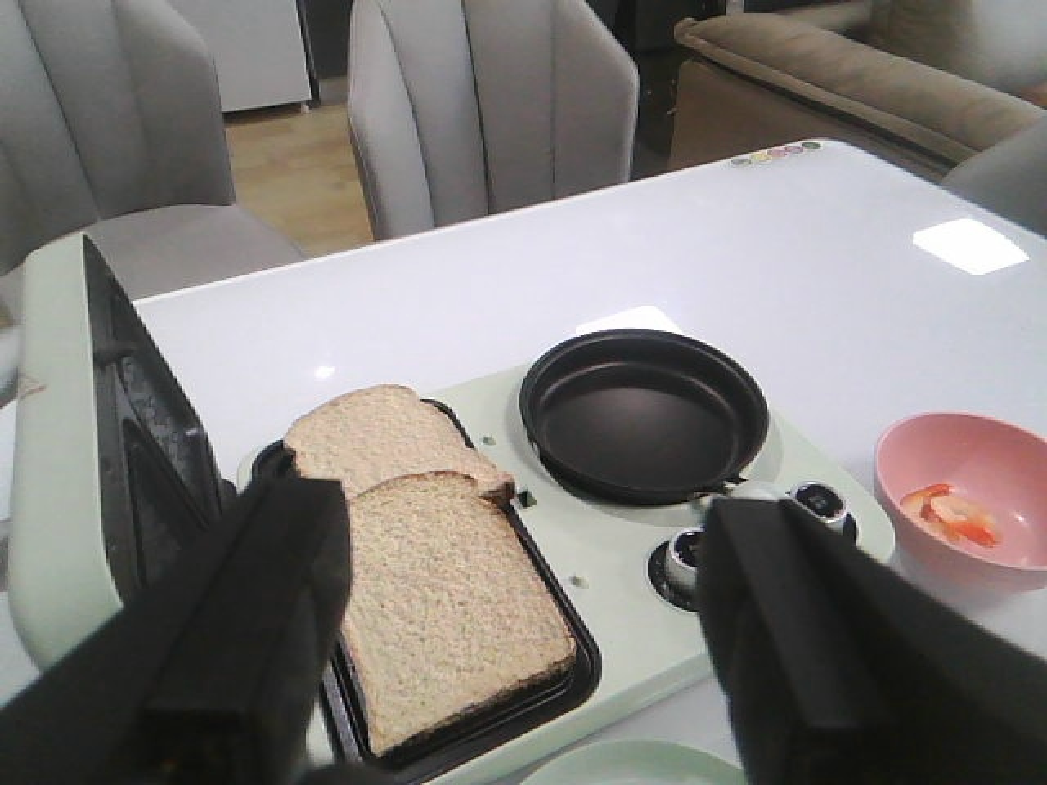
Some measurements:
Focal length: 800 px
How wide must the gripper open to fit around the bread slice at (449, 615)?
Approx. 10.2 centimeters.

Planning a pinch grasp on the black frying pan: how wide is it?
Approx. 16.2 centimeters.

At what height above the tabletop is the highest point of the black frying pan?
Approx. 7.9 centimeters.

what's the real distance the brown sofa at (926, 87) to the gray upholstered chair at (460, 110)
Approx. 81.0 centimeters.

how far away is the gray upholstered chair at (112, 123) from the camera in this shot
Approx. 147.0 centimeters.

